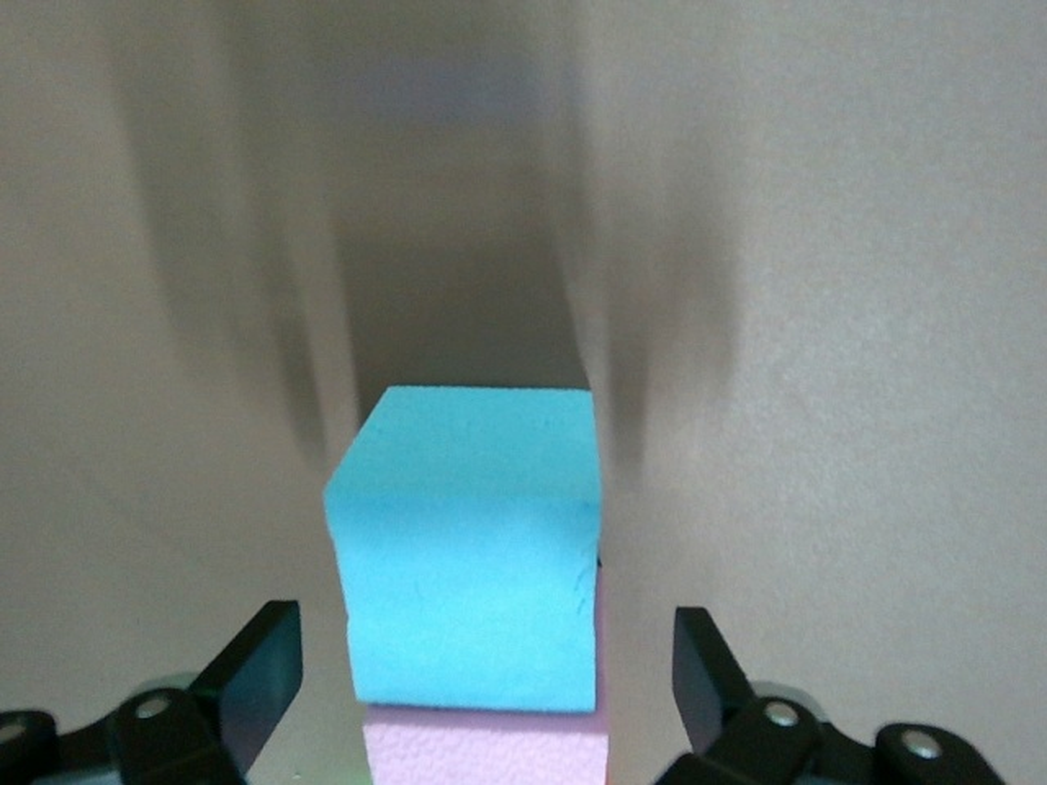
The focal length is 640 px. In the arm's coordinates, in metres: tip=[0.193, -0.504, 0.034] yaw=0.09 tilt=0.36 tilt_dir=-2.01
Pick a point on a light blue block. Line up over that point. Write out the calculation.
Light blue block: pixel (470, 548)
Going straight down, the gripper lands at: (488, 639)
Offset right in the picture ≈ 0.003 m
Offset up in the picture ≈ 0.040 m
Picture right, in the arm's axes = (cos(yaw), sin(yaw)) = (cos(0.09), sin(0.09)) = (0.996, 0.090)
Picture up, in the arm's axes = (-sin(yaw), cos(yaw)) = (-0.090, 0.996)
Move = offset right * picture right + offset up * picture up = 0.003 * (0.996, 0.090) + 0.040 * (-0.090, 0.996) = (-0.001, 0.040) m
Target = tip + move = (0.193, -0.504) + (-0.001, 0.040) = (0.192, -0.464) m
Length of the move = sqrt((-0.001)^2 + 0.040^2) = 0.040 m
Lined up before the move (within 0.02 m)? 0.040 >= 0.02, so no
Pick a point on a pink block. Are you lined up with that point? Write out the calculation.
Pink block: pixel (485, 754)
Going straight down, the gripper lands at: (488, 639)
Offset right in the picture ≈ 0.004 m
Offset up in the picture ≈ -0.016 m
Picture right, in the arm's axes = (cos(yaw), sin(yaw)) = (cos(0.09), sin(0.09)) = (0.996, 0.090)
Picture up, in the arm's axes = (-sin(yaw), cos(yaw)) = (-0.090, 0.996)
Move = offset right * picture right + offset up * picture up = 0.004 * (0.996, 0.090) + (-0.016) * (-0.090, 0.996) = (0.005, -0.016) m
Target = tip + move = (0.193, -0.504) + (0.005, -0.016) = (0.198, -0.520) m
Length of the move = sqrt(0.005^2 + (-0.016)^2) = 0.017 m
Lined up (within 0.02 m)? 0.017 < 0.02, so yes
